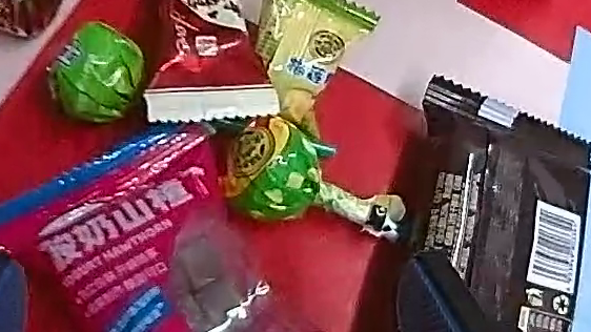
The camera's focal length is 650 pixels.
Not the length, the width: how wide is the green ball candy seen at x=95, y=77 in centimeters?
2.1 cm

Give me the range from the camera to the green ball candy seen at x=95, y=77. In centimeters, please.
15.5 cm

